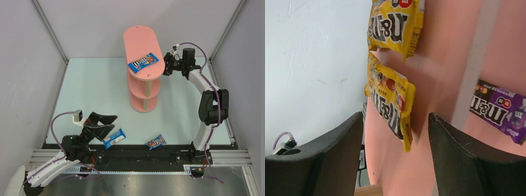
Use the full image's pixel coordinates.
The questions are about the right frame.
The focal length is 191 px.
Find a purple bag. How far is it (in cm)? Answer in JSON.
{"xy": [505, 112], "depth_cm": 25.5}
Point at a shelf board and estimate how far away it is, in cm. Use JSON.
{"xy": [444, 48], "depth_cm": 13.7}
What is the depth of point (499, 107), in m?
0.263
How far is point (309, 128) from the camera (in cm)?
90.8
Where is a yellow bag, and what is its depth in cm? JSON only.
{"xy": [388, 101], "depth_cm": 17.7}
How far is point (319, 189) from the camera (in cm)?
6.5
